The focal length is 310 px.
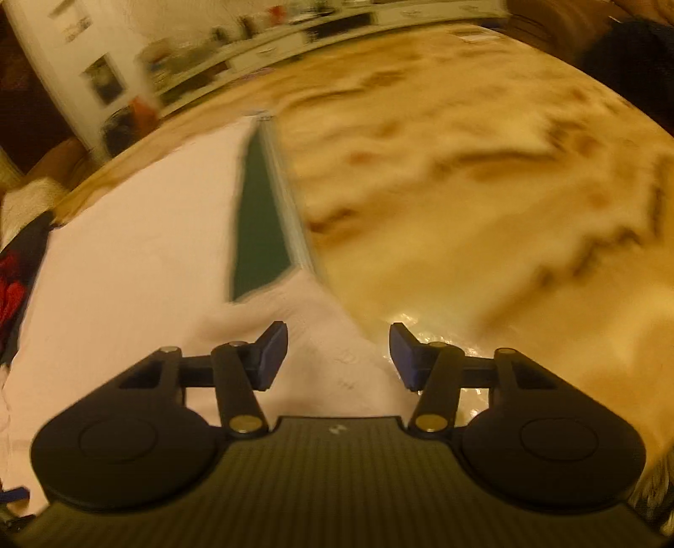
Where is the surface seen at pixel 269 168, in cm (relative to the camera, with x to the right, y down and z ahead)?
(-6.7, -8.9, 28.9)

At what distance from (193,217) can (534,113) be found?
0.407 meters

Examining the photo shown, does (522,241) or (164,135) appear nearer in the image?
(522,241)

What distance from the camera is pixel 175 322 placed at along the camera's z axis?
8.20 inches

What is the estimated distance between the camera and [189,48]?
4.730 feet

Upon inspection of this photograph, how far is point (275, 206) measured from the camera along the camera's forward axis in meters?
0.259

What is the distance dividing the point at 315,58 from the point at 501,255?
18.50 inches

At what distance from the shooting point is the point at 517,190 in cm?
24.5

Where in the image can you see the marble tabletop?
[484, 202]

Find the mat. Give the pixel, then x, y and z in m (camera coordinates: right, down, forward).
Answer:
(257, 227), at (-0.066, -0.028, 0.249)

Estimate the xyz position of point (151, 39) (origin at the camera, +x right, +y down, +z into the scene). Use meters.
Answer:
(-1.182, -1.405, 1.341)

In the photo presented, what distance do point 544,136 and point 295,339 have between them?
33.4 cm

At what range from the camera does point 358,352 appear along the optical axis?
17.4 centimetres

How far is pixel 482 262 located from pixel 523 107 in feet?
0.835

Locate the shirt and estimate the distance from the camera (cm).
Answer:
(127, 261), 25.8 cm

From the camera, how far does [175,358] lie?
0.080m

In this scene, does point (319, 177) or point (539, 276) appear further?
point (319, 177)

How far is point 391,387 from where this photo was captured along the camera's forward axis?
16.5cm

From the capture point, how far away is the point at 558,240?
21.1cm

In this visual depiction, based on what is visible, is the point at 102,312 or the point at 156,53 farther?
the point at 156,53
